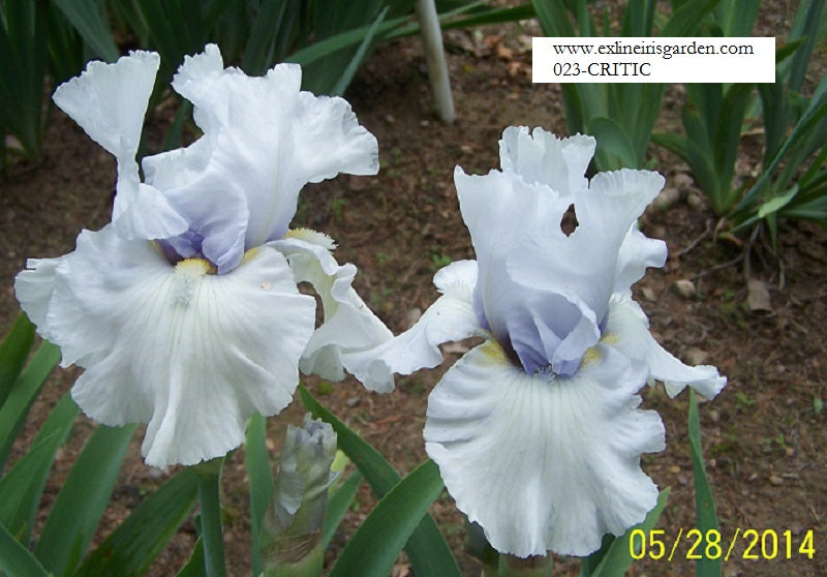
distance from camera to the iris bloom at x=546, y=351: 50.2 cm
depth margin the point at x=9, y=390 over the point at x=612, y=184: 13.7 cm
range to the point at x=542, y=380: 49.9 cm
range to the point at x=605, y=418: 48.9 cm
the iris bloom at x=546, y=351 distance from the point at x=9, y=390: 27.1 cm
